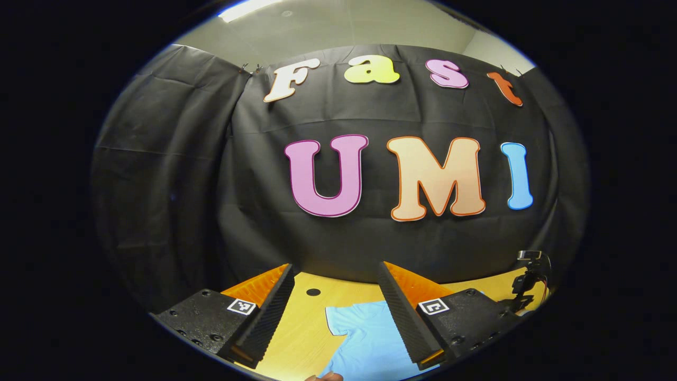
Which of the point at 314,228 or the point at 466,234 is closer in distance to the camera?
the point at 466,234

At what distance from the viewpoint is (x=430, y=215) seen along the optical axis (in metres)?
0.449

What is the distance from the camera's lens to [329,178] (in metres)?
0.546

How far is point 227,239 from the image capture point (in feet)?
2.093

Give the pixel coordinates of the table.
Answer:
(296, 328)

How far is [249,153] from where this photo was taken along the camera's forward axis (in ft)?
2.066

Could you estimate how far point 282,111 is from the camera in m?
0.615

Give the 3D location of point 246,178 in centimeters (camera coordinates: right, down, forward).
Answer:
(-39.2, -7.0, 64.5)

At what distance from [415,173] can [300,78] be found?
719 mm

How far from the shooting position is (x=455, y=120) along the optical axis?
42.5 centimetres

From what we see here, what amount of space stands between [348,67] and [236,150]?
665 millimetres

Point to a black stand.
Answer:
(529, 280)

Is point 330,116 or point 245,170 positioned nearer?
point 330,116

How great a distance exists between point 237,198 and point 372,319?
2.401 feet

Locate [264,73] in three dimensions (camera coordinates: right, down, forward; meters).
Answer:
(-0.449, -0.829, 0.705)

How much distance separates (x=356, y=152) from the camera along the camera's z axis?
0.495 meters

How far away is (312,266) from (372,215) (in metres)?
0.351

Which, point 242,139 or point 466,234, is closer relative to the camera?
point 466,234

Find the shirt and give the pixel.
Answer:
(370, 338)

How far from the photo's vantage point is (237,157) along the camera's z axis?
2.129 ft
